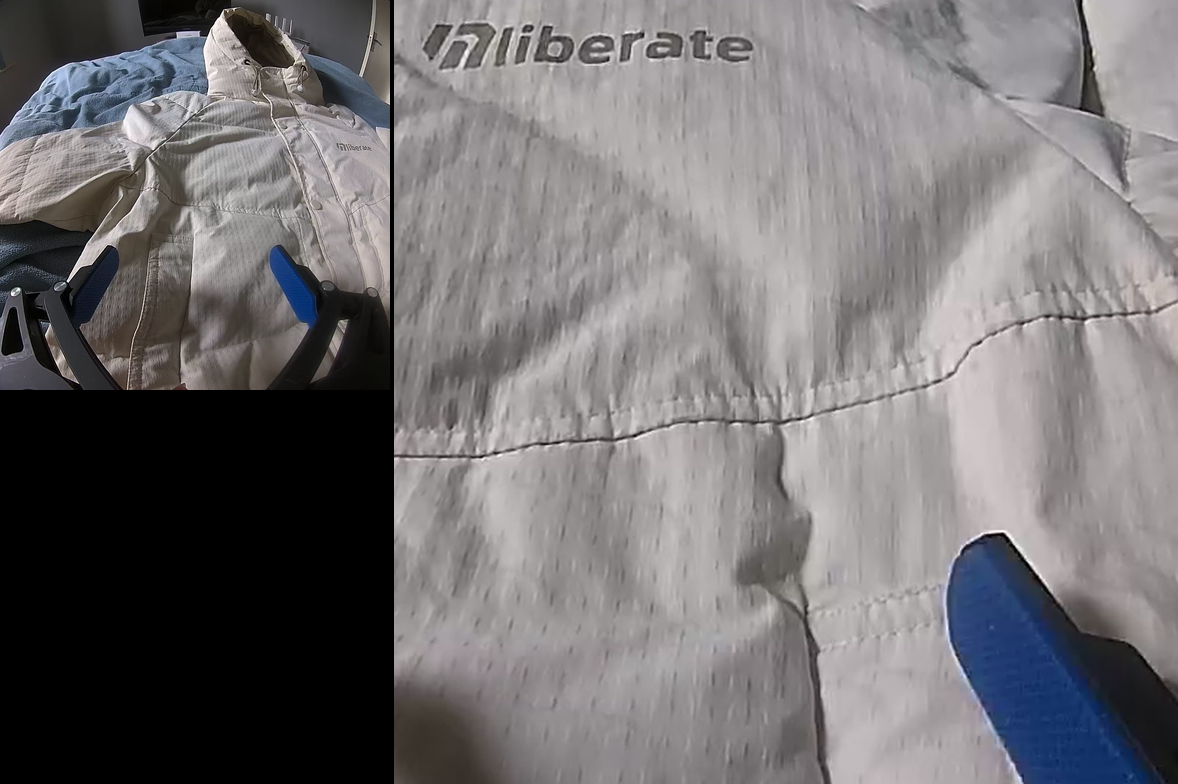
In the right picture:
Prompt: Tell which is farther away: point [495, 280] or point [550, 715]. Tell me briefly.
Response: Between point [495, 280] and point [550, 715], the more distant from the lens is point [495, 280].

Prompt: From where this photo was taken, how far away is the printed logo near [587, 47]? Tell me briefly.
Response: The camera sees the printed logo near [587, 47] at a depth of 20.6 centimetres.

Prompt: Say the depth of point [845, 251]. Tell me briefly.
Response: Point [845, 251] has a depth from the camera of 18.0 centimetres.

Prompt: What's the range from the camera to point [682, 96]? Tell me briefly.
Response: Point [682, 96] has a depth from the camera of 19.8 centimetres.

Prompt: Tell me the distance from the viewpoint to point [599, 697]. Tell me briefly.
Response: Relative to the camera, point [599, 697] sits at a depth of 12.9 centimetres.

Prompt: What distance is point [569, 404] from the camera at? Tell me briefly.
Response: The range from the camera to point [569, 404] is 16.1 centimetres.

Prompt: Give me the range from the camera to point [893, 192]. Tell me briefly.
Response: Point [893, 192] sits 18.5 centimetres from the camera.

